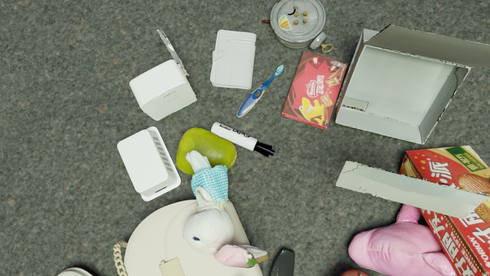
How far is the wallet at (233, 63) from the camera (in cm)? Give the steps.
Opposite edges: (236, 31), (230, 88)
True size across the line of sight ≈ 11.2 cm
Size in the image = √((236 - 230)² + (88 - 31)²) = 57 px
Focal length ≈ 350 px
Depth = focal length · true size / size in the image = 350 · 11.2 / 57 = 68.8 cm
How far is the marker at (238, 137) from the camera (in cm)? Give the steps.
Opposite edges: (211, 126), (273, 153)
True size across the line of sight ≈ 12.7 cm
Size in the image = √((273 - 211)² + (153 - 126)²) = 68 px
Depth = focal length · true size / size in the image = 350 · 12.7 / 68 = 65.4 cm
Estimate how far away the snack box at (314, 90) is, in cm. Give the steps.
Opposite edges: (325, 57), (303, 123)
True size across the line of sight ≈ 13.2 cm
Size in the image = √((325 - 303)² + (123 - 57)²) = 70 px
Depth = focal length · true size / size in the image = 350 · 13.2 / 70 = 66.0 cm
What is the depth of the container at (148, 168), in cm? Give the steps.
Opposite edges: (134, 133), (162, 194)
True size across the line of sight ≈ 12.4 cm
Size in the image = √((162 - 134)² + (194 - 133)²) = 67 px
Depth = focal length · true size / size in the image = 350 · 12.4 / 67 = 64.8 cm
